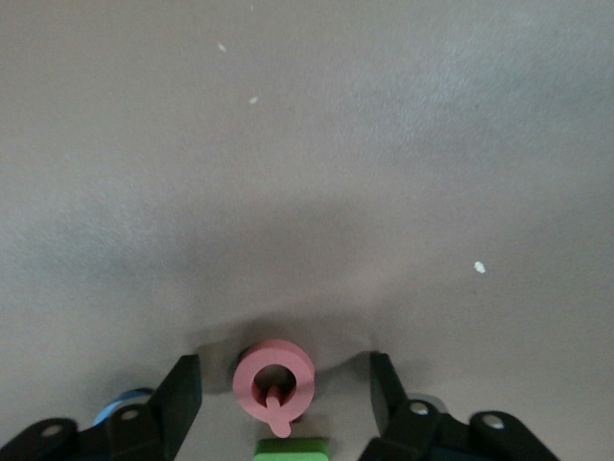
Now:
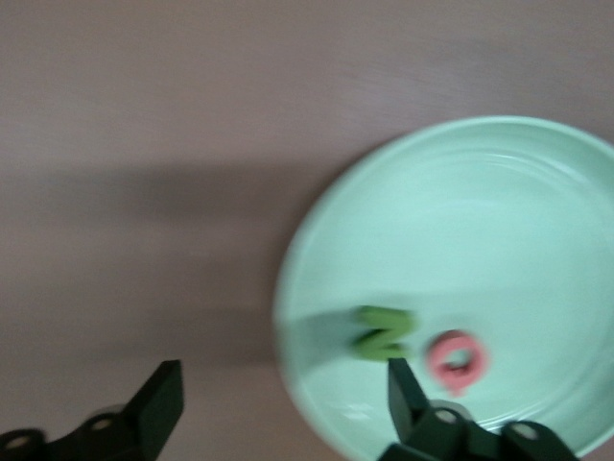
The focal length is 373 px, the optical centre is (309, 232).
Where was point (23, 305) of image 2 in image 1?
[540, 349]
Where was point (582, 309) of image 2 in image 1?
out of view
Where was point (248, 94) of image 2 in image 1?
out of view
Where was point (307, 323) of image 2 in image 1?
out of view
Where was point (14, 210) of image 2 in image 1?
[523, 220]
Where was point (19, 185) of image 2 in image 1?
[528, 184]
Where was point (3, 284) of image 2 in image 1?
[512, 327]
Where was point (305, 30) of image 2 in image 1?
out of view
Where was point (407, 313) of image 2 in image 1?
out of view
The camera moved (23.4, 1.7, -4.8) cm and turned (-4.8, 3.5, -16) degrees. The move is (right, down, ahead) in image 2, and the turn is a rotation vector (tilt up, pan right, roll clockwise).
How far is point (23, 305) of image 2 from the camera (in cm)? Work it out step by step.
In image 1: (540, 349)
Lens distortion: small
Corrected for the turn = (540, 349) rotated by (4.8, -3.5, 16) degrees = (470, 365)
Shift in x = 470 - 23 = 447 px
Pixels from centre = 470 - 309 = 161 px
Depth = (focal length * move right - pixels from centre * move ahead) / shift = (373 * 23.4 - 161 * (-4.8)) / 447 = (8728.2 - (-772.8)) / 447 = 9501 / 447 = 21.3 cm
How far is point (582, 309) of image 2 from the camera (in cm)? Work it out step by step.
In image 1: out of view, so can't triangulate
Depth by eye ~ 20.1 cm
